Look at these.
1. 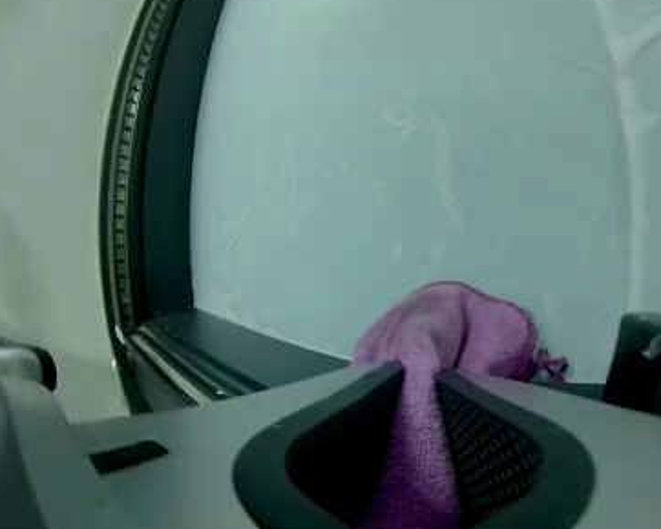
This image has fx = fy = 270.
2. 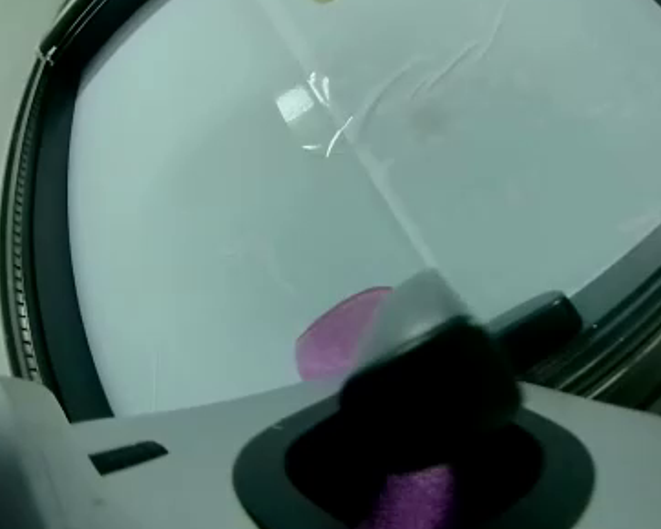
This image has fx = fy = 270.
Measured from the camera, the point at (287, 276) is 214 millimeters away.
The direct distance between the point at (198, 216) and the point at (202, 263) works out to 42 millimeters.
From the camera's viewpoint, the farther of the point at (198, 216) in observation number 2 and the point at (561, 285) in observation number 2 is the point at (198, 216) in observation number 2.
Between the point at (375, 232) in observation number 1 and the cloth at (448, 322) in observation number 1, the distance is 76 millimeters.
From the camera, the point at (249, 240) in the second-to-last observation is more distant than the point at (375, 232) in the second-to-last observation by 85 millimeters.
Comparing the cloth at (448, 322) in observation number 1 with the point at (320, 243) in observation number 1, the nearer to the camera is the cloth at (448, 322) in observation number 1.
